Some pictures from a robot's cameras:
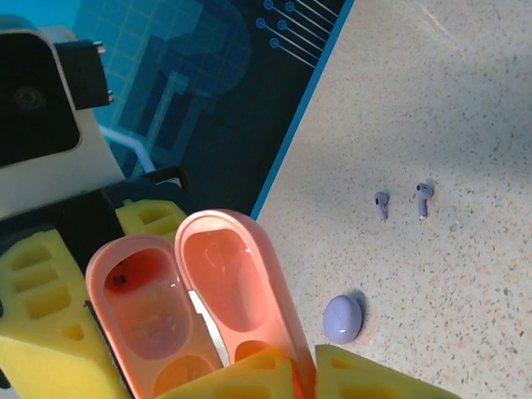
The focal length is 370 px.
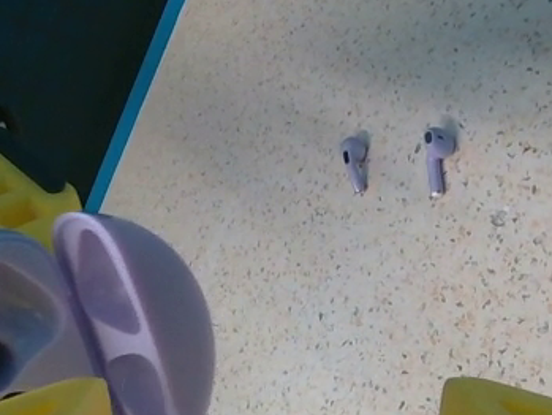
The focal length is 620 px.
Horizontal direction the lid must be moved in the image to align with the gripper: right.
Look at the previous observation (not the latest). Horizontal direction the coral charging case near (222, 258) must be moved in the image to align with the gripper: right.
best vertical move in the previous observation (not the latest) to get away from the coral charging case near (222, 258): down
